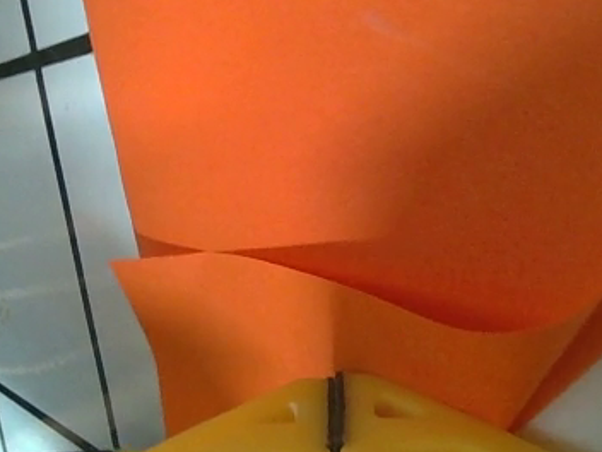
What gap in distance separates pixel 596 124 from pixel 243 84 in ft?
0.168

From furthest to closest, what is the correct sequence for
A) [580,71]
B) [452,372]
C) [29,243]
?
[29,243] → [452,372] → [580,71]

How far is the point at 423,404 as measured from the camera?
82 millimetres

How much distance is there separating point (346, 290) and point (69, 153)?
0.085m

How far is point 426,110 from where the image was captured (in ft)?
0.244

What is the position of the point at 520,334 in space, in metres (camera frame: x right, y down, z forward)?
(0.023, 0.011, 0.072)

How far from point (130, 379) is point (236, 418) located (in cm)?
8.1

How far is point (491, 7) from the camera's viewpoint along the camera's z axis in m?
0.065

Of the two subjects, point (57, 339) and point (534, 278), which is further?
point (57, 339)

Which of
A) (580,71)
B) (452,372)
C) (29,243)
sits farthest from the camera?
(29,243)

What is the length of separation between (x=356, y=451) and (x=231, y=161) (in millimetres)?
48

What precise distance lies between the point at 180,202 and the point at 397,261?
0.047 meters

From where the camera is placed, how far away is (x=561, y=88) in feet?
0.205

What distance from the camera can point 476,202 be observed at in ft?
0.240

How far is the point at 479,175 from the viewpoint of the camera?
7.2cm

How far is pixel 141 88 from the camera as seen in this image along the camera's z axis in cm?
11.7

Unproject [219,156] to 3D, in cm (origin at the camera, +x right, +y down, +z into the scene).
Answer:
(-1.3, -1.1, 10.5)

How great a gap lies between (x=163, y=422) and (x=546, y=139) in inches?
4.11

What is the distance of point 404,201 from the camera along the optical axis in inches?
3.17

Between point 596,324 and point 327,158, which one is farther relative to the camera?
point 327,158

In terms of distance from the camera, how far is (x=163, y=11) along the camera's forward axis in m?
0.106

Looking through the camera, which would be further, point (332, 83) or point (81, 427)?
point (81, 427)

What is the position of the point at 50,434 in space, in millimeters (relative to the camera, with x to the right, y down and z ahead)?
(-74, 61, 207)
